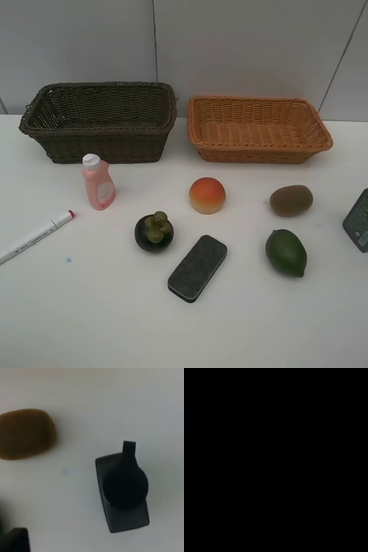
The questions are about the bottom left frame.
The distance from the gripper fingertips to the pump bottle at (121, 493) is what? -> 6.4 centimetres.
